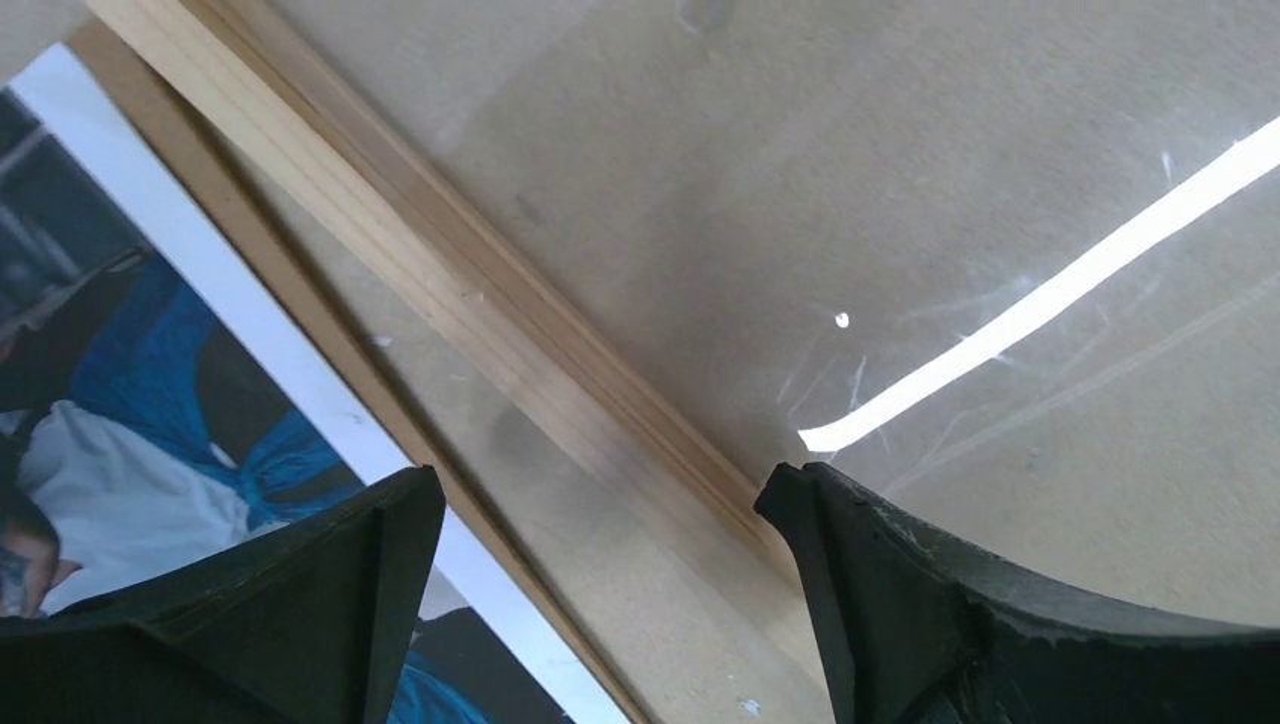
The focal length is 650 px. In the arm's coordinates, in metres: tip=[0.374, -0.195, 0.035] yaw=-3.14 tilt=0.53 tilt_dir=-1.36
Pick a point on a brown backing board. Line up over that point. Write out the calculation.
Brown backing board: pixel (166, 121)
Spot straight below the gripper: (621, 460)
Error right in the picture ≈ -0.105 m
Error up in the picture ≈ 0.078 m
Picture right, in the arm's axes = (cos(yaw), sin(yaw)) = (cos(-3.14), sin(-3.14)) = (-1.000, -0.002)
Picture up, in the arm's axes = (-sin(yaw), cos(yaw)) = (0.002, -1.000)
Move = error right × picture right + error up × picture up = -0.105 × (-1.000, -0.002) + 0.078 × (0.002, -1.000) = (0.105, -0.078) m
Target = tip + move = (0.374, -0.195) + (0.105, -0.078) = (0.479, -0.273) m
Length of the move = √(0.105² + (-0.078)²) = 0.131 m
Lined up before the move (within 0.02 m)? 0.131 ≥ 0.02, so no
